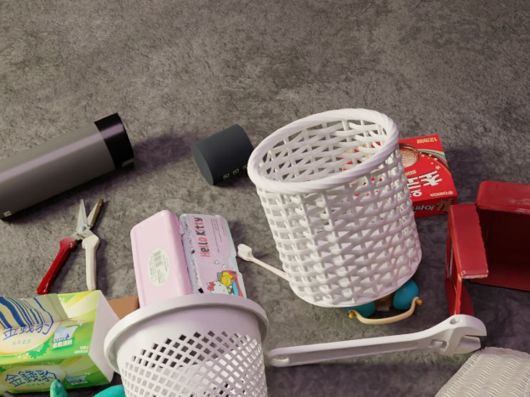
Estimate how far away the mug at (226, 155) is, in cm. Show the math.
Edge pixels: (197, 166), (251, 141)
Physical size ≈ 9.3 cm
Apparent size = √((251 - 197)² + (166 - 141)²) = 60 px
Focal length ≈ 780 px
Distance from the camera = focal length × physical size / apparent size = 780 × 9.3 / 60 = 120.9 cm
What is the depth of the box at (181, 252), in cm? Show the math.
Edge pixels: (132, 258), (237, 258)
Physical size ≈ 14.5 cm
Apparent size = 237 - 132 = 105 px
Distance from the camera = focal length × physical size / apparent size = 780 × 14.5 / 105 = 107.7 cm
